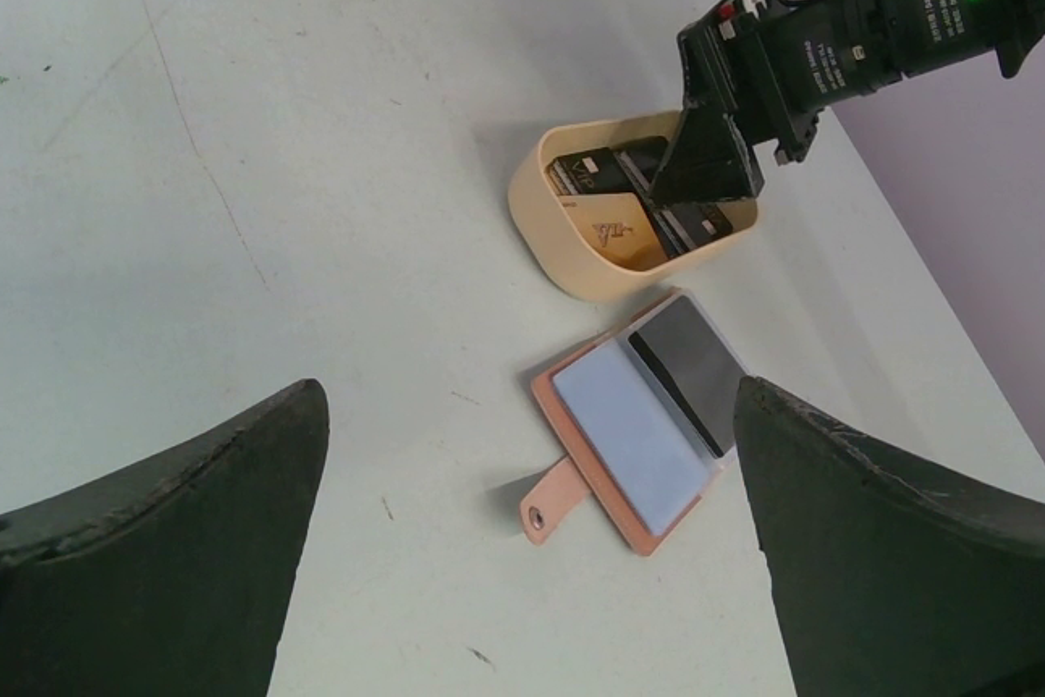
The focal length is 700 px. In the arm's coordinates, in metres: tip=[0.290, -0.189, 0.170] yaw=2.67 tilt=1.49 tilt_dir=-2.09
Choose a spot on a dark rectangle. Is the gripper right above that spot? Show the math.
Dark rectangle: pixel (689, 366)
Where the gripper would land: (312, 563)
Gap right in the image ~ 0.190 m
Gap up in the image ~ 0.129 m
Image right, in the arm's axes = (cos(yaw), sin(yaw)) = (cos(2.67), sin(2.67)) = (-0.891, 0.454)
Image up, in the arm's axes = (-sin(yaw), cos(yaw)) = (-0.454, -0.891)
Move = gap right * image right + gap up * image up = 0.190 * (-0.891, 0.454) + 0.129 * (-0.454, -0.891) = (-0.228, -0.029) m
New position = tip + move = (0.290, -0.189) + (-0.228, -0.029) = (0.062, -0.218) m
Distance to move = sqrt((-0.228)**2 + (-0.029)**2) = 0.230 m
Lined up (within 0.02 m)? 0.230 >= 0.02, so no
